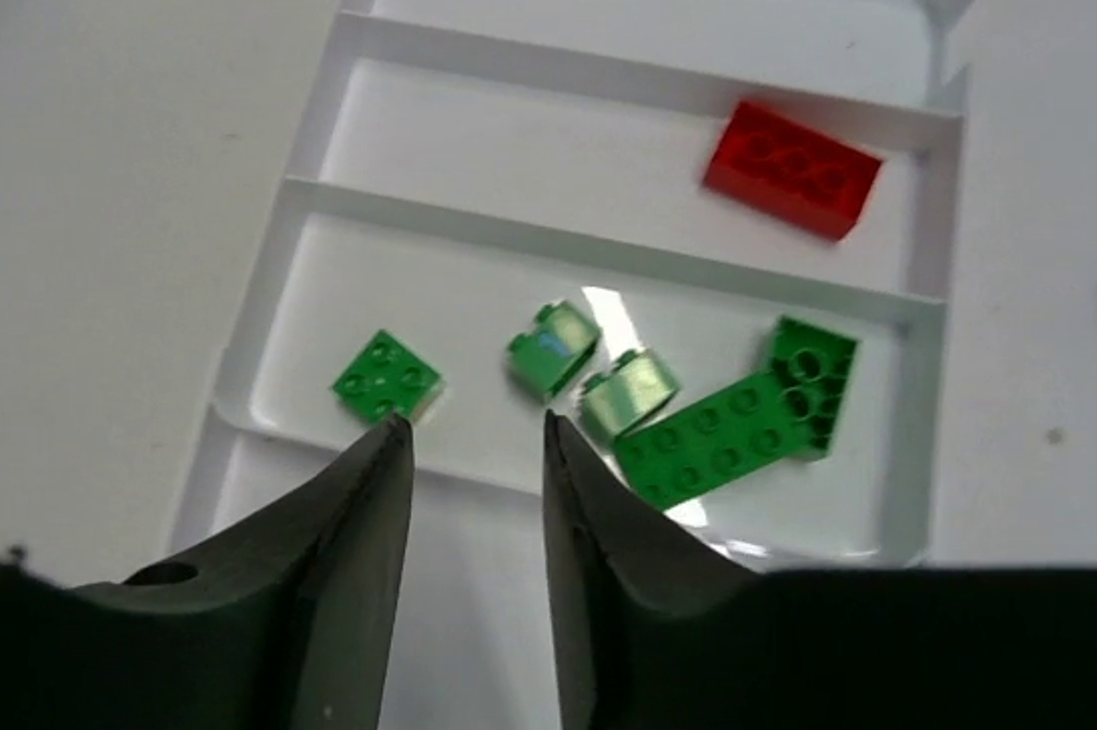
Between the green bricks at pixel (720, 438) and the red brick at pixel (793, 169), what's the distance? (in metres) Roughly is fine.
0.12 metres
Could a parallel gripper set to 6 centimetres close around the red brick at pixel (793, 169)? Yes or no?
yes
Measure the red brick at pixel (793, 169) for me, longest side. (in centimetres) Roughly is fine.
6 centimetres
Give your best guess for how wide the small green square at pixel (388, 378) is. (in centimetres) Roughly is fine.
3 centimetres
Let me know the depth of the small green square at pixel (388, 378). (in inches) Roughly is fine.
12 inches
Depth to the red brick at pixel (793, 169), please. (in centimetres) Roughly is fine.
32 centimetres
